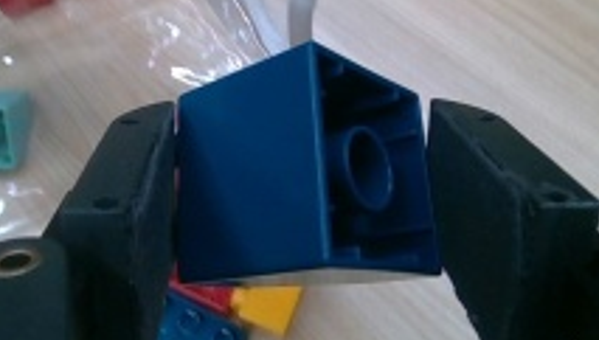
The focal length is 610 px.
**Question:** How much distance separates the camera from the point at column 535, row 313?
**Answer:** roughly 7 cm

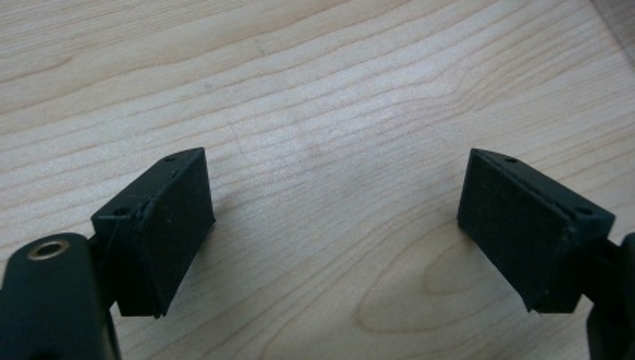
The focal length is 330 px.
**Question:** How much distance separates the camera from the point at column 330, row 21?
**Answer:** roughly 14 cm

